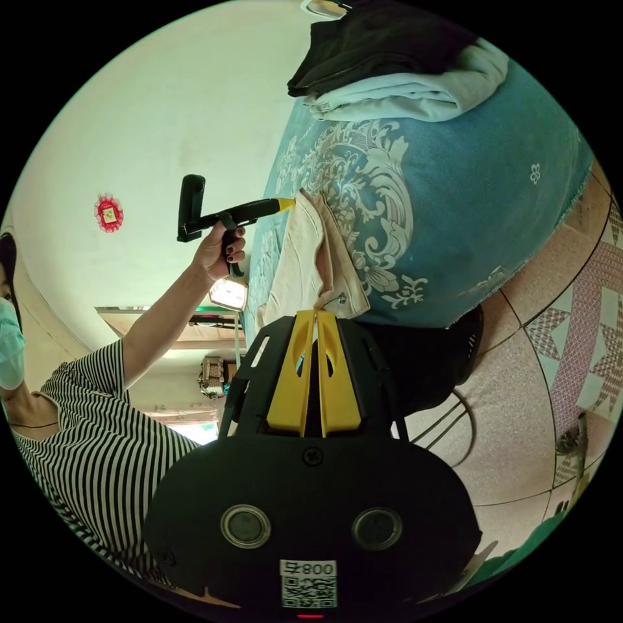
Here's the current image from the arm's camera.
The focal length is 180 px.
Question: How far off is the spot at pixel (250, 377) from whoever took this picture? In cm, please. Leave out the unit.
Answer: 7.5

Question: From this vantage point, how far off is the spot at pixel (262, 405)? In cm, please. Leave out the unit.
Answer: 6.4

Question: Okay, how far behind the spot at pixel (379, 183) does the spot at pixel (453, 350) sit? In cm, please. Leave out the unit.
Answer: 17.3

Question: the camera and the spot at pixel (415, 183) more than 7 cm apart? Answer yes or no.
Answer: yes

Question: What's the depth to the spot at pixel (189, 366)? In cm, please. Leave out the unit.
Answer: 312.1

